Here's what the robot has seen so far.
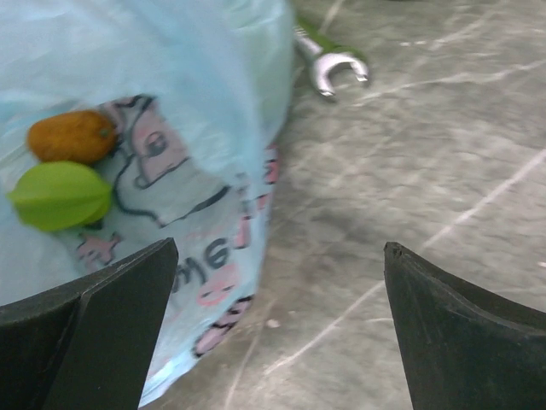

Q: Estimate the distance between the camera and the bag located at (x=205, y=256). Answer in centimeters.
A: Approximately 28.1 cm
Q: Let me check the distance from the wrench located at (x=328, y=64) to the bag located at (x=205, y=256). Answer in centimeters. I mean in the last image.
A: Approximately 17.6 cm
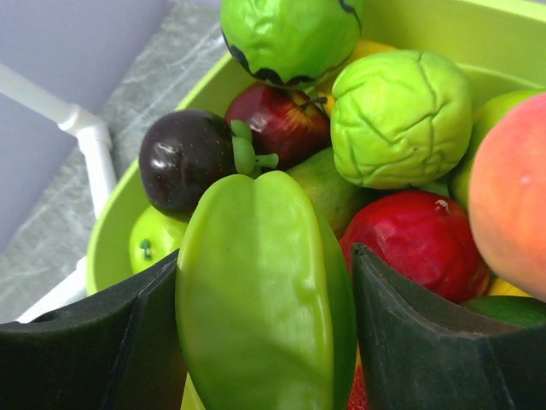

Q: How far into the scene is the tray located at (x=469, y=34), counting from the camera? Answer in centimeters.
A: Approximately 19.5 cm
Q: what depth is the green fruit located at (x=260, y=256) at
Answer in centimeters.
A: Approximately 11.3 cm
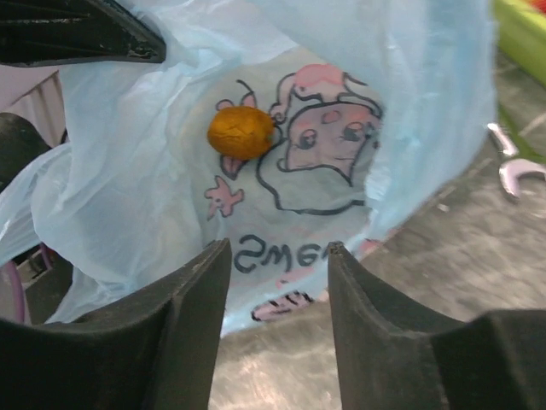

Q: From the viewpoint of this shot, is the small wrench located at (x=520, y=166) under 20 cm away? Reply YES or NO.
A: NO
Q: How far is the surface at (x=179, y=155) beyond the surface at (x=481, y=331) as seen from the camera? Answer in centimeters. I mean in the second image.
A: Approximately 13.2 cm
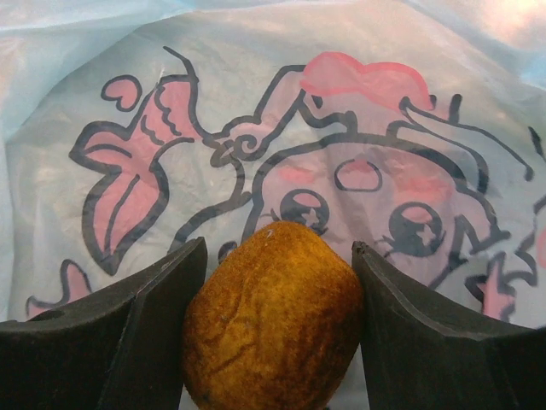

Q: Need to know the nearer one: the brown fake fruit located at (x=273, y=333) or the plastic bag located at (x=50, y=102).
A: The brown fake fruit
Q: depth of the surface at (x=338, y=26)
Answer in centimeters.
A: Approximately 18.3 cm
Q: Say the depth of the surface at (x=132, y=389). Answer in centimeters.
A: Approximately 8.5 cm
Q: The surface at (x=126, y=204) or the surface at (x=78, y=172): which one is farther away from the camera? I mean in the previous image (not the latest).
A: The surface at (x=126, y=204)
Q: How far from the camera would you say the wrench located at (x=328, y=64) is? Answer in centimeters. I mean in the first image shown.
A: Approximately 28.7 cm
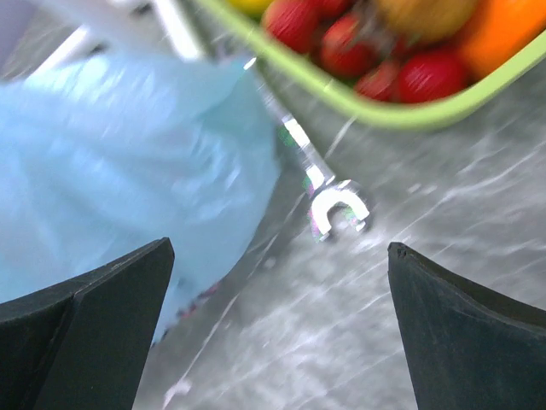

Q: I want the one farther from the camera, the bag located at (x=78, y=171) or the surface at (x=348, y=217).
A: The surface at (x=348, y=217)
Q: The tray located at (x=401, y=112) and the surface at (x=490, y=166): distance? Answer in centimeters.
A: Approximately 9.3 cm
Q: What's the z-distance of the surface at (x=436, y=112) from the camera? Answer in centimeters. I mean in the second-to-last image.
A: Approximately 17.2 cm
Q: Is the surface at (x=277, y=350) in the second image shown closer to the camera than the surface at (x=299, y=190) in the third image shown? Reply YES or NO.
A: YES
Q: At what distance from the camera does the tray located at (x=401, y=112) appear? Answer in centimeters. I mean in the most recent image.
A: Approximately 18.5 cm
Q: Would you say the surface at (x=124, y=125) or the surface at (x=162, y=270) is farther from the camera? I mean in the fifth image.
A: The surface at (x=124, y=125)
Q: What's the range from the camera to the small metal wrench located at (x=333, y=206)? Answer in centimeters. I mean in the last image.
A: Approximately 27.5 cm
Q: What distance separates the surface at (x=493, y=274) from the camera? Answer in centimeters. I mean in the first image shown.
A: Approximately 21.5 cm
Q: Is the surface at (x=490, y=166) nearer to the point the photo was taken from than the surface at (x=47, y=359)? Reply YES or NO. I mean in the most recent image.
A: NO
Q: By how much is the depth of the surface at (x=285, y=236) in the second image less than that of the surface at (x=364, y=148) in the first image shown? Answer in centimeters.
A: 15.1 cm
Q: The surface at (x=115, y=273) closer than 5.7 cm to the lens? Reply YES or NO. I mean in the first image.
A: NO
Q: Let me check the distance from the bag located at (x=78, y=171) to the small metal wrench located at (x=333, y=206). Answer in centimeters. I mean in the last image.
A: Approximately 16.8 cm
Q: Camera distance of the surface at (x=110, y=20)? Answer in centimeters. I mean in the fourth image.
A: Approximately 18.5 cm
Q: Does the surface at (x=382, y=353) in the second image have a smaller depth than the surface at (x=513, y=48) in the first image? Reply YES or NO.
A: YES
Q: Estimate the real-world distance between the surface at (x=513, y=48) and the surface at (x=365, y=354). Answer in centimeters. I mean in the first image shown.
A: Approximately 23.0 cm
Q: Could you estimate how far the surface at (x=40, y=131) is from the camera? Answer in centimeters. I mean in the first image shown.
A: Approximately 31.3 cm
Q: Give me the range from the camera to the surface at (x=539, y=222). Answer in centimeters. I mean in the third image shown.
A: Approximately 27.2 cm
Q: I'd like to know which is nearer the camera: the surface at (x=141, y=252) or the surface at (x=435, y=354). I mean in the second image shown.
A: The surface at (x=435, y=354)
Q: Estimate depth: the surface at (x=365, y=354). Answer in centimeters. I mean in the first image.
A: Approximately 22.9 cm
